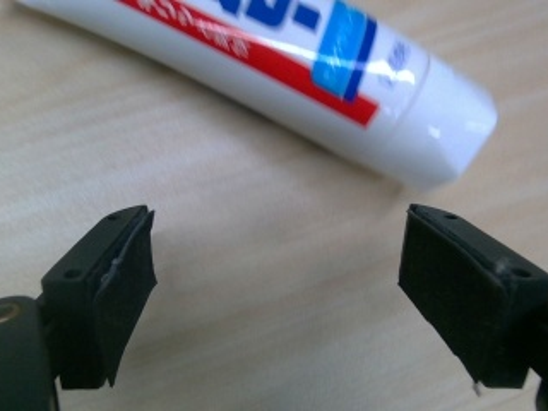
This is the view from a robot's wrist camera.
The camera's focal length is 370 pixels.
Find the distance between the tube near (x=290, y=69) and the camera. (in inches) 4.2 inches
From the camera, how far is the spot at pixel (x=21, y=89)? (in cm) 11.5 centimetres
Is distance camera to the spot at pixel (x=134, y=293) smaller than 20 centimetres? yes
